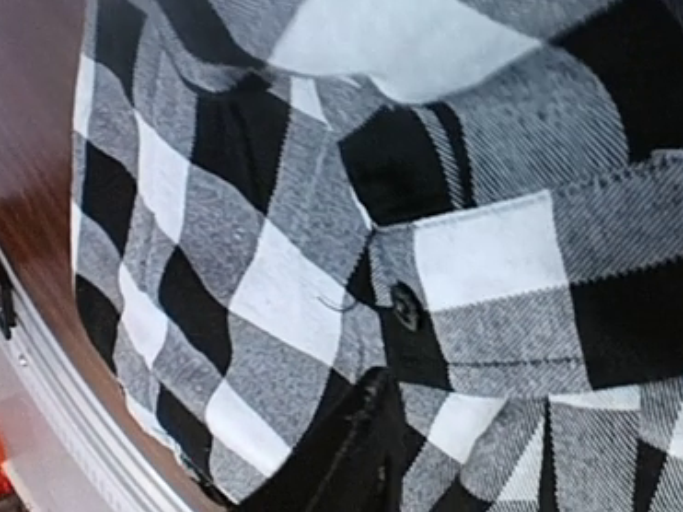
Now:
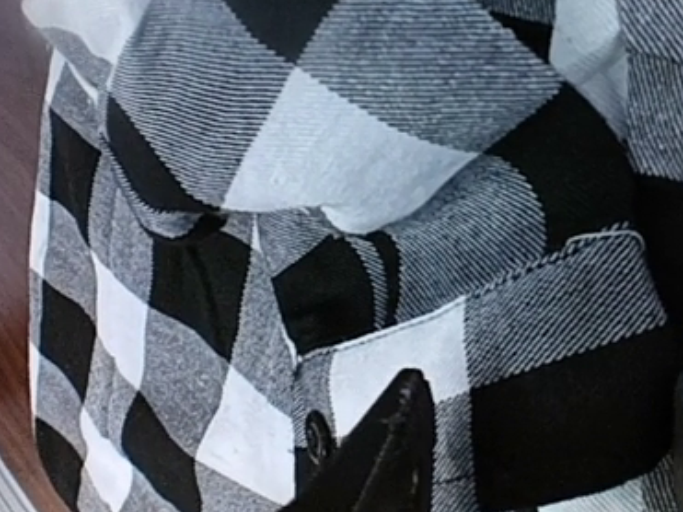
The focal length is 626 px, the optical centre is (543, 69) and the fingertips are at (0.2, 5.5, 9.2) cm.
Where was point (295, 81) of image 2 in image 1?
out of view
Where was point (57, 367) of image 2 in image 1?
[98, 224]
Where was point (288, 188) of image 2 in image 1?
[339, 47]
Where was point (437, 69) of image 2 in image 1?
out of view
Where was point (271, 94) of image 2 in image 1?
out of view
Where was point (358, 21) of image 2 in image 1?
out of view
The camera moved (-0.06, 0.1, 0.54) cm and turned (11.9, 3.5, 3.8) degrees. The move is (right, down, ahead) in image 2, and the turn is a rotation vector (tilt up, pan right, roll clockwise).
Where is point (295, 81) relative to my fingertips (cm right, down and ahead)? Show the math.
In image 1: out of view, so can't triangulate
Depth by eye ≈ 10.5 cm
Right of the camera ≈ -4.4 cm
Down from the camera ≈ 0.2 cm
From the fingertips = (right, down, depth) - fingertips = (-4.4, 0.2, 10.5) - (0.2, 5.5, 9.2) = (-4.6, -5.3, 1.3) cm
If I closed now, would that point be between the fingertips? no
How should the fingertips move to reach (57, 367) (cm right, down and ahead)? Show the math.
In image 1: (98, 224)
Lens distortion: too large to triangulate
Depth by eye ≈ 19.2 cm
Right of the camera ≈ -21.0 cm
Down from the camera ≈ 12.9 cm
From the fingertips = (right, down, depth) - fingertips = (-21.0, 12.9, 19.2) - (0.2, 5.5, 9.2) = (-21.2, 7.4, 10.0) cm
If I closed now, would that point be between the fingertips? no
